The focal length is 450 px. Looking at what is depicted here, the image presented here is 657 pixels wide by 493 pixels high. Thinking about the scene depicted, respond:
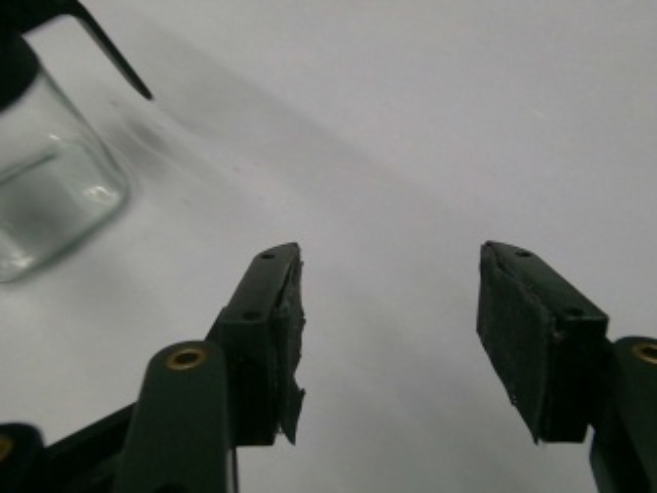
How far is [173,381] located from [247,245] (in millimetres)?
130

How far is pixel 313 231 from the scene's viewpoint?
193 millimetres

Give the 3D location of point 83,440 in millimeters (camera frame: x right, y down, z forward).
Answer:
(-35, 28, 65)

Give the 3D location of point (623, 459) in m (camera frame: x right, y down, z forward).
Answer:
(0.042, 0.030, 0.060)

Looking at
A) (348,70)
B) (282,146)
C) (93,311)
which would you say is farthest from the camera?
(348,70)

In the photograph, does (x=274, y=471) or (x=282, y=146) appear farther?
(x=282, y=146)

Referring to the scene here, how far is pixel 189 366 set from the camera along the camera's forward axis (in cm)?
6.8

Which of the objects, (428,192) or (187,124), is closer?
(428,192)

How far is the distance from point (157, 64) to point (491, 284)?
242 millimetres

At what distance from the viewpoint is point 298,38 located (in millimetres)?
262

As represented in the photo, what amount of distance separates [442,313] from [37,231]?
175 millimetres

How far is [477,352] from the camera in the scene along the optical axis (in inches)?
6.29

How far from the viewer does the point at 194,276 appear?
0.187 m

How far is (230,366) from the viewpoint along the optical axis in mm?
73

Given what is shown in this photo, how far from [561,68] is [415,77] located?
7.8cm

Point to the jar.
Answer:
(19, 185)

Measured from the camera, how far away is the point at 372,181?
204mm

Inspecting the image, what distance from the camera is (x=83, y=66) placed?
266mm
